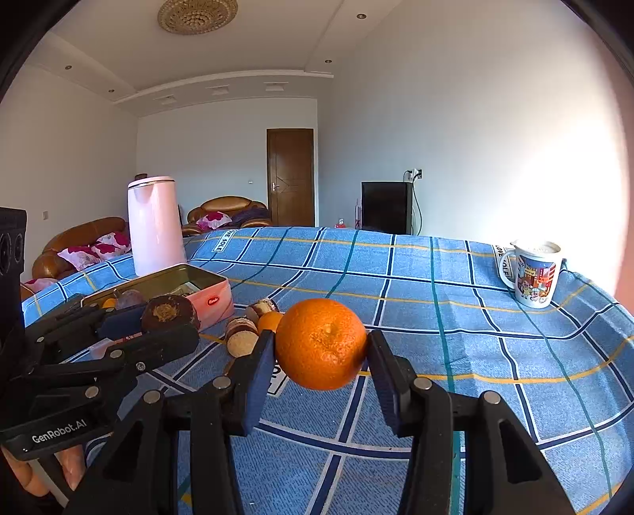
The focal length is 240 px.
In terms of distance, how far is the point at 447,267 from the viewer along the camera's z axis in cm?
40.1

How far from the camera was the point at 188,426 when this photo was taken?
0.06 meters

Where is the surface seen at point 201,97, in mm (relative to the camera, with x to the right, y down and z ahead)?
(-2082, -3099, 3082)

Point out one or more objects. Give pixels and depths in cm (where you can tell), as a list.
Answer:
- orange (321, 344): 10.3 cm
- mug (535, 273)

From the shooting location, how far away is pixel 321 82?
3127 mm

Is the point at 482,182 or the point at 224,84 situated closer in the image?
the point at 482,182

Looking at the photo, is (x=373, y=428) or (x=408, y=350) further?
(x=408, y=350)

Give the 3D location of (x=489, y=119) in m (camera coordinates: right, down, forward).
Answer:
(0.910, -0.821, 0.870)

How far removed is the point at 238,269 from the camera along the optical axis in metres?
0.46

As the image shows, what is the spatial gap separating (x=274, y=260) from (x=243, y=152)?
4209 mm

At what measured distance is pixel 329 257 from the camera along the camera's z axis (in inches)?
18.39

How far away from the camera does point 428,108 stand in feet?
4.30

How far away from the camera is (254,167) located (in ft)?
13.21

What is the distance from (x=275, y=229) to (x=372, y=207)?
169.0 centimetres

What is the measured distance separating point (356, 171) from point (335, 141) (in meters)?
0.96

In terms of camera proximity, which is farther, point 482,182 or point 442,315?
point 482,182

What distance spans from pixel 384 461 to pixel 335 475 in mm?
32

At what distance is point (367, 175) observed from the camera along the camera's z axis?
8.017 feet
